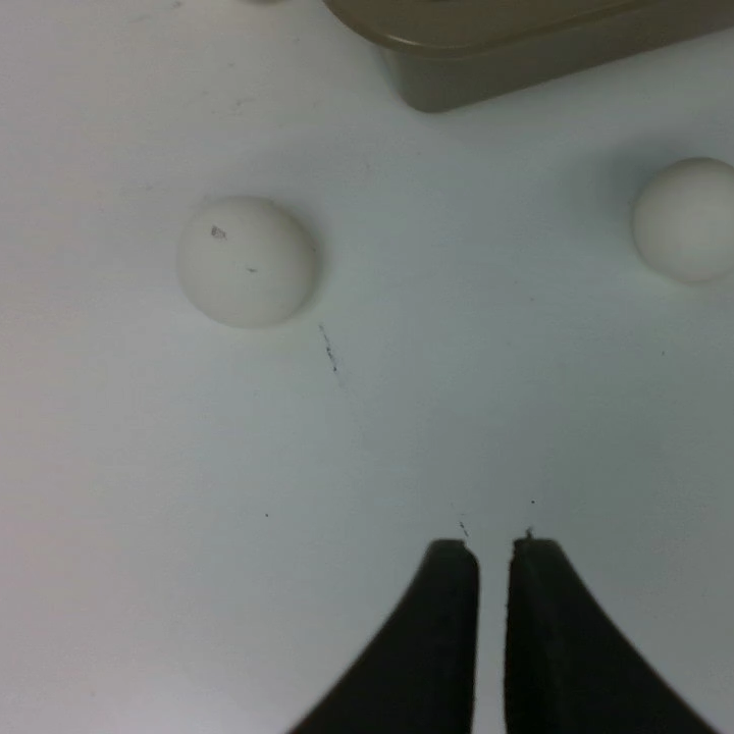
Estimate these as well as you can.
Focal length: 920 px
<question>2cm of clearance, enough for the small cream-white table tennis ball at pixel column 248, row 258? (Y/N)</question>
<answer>N</answer>
